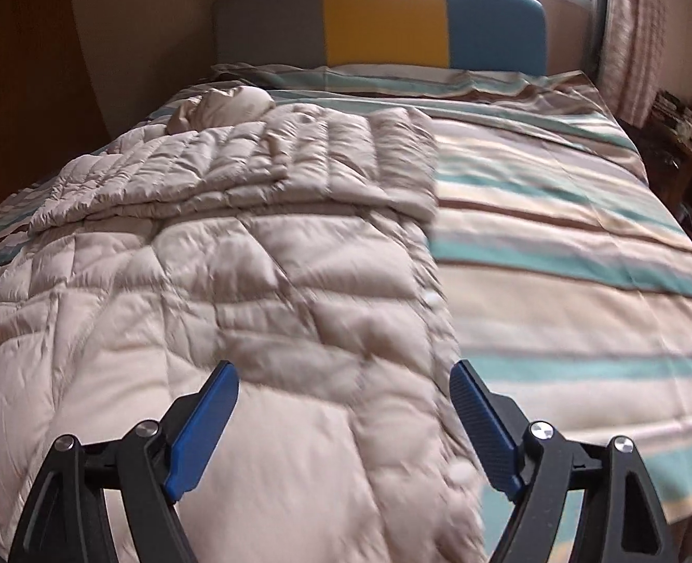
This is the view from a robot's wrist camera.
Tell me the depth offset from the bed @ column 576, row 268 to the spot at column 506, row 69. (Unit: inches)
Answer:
approximately 21.7 in
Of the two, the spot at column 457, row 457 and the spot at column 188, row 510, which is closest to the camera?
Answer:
the spot at column 188, row 510
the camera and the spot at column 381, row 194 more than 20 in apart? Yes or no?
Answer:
no
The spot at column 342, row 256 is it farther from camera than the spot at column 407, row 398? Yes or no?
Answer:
yes
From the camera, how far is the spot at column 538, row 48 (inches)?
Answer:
approximately 28.6 in
